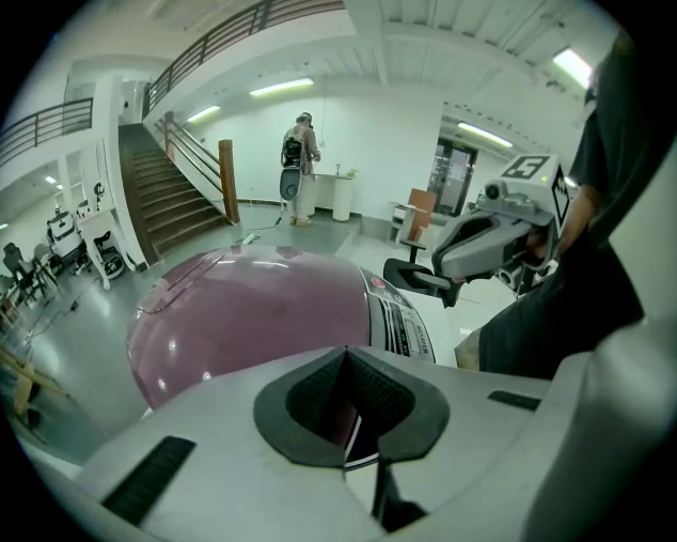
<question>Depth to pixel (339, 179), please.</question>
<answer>230.3 centimeters.</answer>
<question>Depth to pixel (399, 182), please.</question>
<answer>240.2 centimeters.</answer>
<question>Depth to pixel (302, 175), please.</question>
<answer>206.9 centimeters.</answer>
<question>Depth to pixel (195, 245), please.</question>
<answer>161.4 centimeters.</answer>
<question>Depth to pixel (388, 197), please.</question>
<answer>258.7 centimeters.</answer>
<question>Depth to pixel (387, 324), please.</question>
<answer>14.1 centimeters.</answer>
